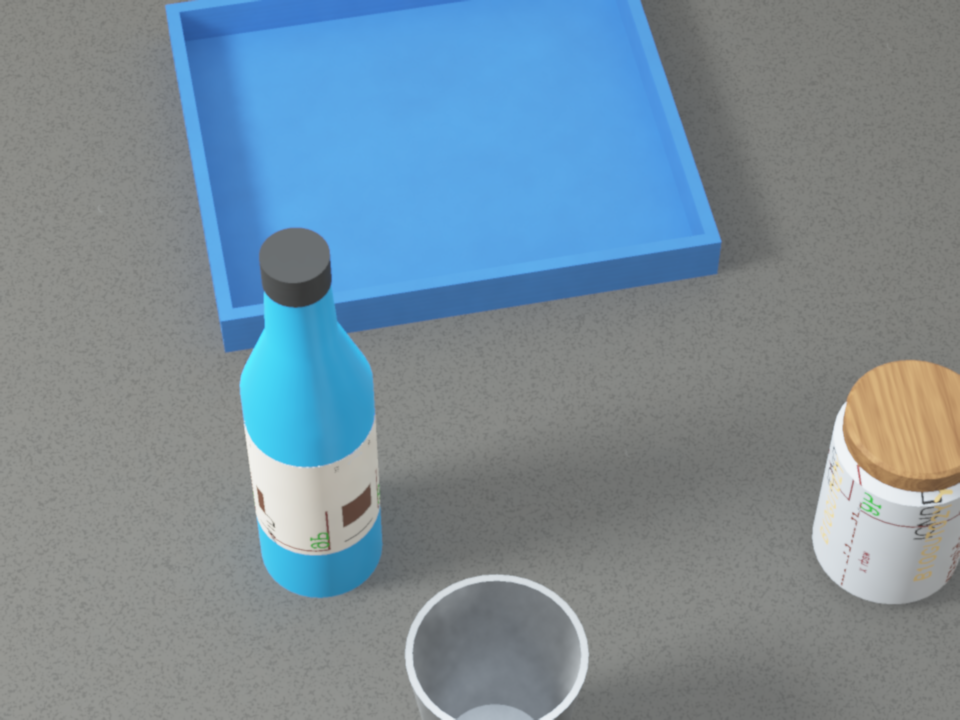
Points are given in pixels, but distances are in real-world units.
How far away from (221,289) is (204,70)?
18.1 centimetres

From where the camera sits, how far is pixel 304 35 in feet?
4.61

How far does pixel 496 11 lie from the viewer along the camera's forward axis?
1.42m

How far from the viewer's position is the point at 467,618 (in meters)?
1.10

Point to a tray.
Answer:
[437,152]

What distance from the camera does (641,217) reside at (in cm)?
132.6

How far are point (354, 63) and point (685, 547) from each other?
368 mm

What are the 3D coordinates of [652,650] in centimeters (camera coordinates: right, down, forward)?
(8.3, 14.0, 117.0)

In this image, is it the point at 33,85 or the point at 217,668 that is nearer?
the point at 217,668

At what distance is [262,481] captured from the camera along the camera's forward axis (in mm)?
1121

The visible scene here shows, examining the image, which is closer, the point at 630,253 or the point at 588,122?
the point at 630,253

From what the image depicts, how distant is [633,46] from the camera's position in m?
1.39

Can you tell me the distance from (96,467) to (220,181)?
195 mm

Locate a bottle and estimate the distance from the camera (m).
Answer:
(310, 428), 1.073 m

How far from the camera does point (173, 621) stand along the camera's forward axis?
1.18 meters

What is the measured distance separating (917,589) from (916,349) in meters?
0.16

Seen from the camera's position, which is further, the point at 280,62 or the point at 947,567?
the point at 280,62

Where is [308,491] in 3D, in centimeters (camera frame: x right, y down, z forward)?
(-7.9, 6.0, 111.0)

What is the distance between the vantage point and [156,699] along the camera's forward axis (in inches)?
45.42
